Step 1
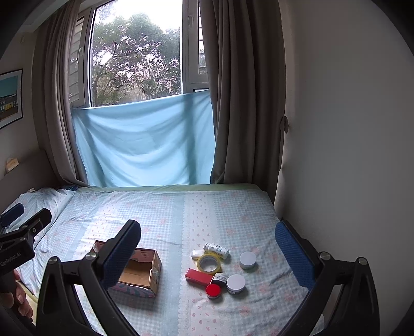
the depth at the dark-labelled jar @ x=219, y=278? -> 0.496 metres.
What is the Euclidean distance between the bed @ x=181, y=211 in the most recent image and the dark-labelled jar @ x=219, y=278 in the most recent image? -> 0.467 metres.
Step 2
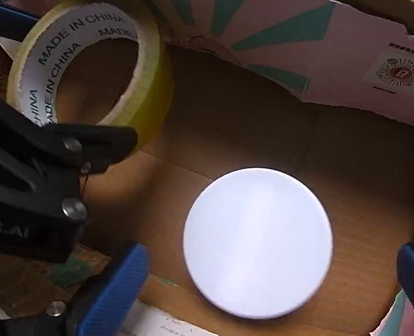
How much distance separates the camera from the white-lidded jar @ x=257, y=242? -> 0.131 metres.
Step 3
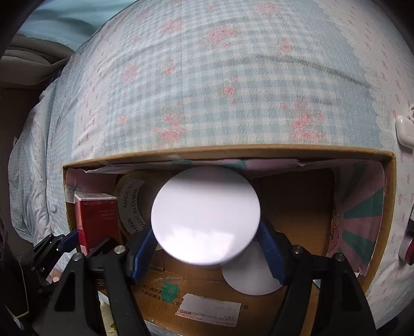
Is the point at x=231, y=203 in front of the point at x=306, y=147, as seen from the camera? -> No.
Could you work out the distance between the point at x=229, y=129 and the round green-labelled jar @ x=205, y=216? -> 0.108 metres.
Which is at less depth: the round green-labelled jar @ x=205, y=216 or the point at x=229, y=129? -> The round green-labelled jar @ x=205, y=216.
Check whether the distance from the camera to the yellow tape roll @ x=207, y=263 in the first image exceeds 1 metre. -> No.
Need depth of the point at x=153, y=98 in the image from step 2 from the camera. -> 0.148 metres.
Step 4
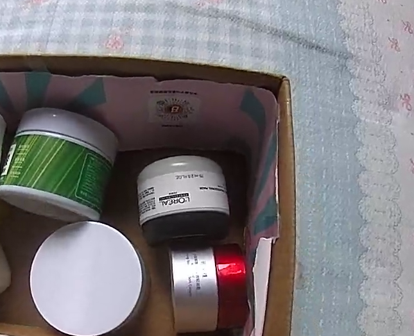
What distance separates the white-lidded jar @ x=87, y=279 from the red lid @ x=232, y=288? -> 0.082 metres.
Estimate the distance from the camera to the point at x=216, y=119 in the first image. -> 0.939 metres.
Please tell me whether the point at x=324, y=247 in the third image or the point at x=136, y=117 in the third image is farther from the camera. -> The point at x=136, y=117 in the third image.
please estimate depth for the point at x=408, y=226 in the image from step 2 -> 0.147 metres.
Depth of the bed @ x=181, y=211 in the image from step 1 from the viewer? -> 0.883 metres.
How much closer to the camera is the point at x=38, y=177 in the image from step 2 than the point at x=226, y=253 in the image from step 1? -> 0.527 metres.
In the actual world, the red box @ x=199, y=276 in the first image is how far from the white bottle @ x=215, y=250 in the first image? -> 0.137 metres.
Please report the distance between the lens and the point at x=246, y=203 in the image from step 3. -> 0.101 metres.
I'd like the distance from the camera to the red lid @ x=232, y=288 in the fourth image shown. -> 0.206 metres.
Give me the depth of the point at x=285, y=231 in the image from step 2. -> 0.128 metres.
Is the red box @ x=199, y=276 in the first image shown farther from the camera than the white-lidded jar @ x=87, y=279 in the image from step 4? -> Yes.
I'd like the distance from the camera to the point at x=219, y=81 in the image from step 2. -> 0.181 metres.
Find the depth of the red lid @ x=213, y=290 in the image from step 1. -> 0.463 metres.
